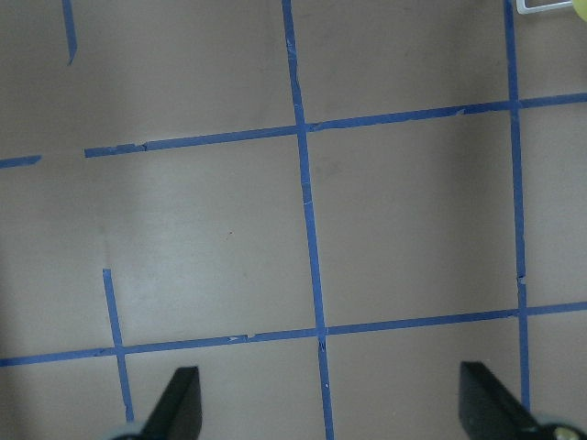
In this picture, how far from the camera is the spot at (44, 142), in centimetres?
The camera is 48.9 cm from the spot at (44, 142).
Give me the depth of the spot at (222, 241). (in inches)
The depth is 19.6 in.
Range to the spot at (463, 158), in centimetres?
The spot at (463, 158) sits about 47.9 cm away.
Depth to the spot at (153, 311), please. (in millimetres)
It's 510 mm away.
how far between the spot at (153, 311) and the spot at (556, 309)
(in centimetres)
Looks like 47.4 cm.
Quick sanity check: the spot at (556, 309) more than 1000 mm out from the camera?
no
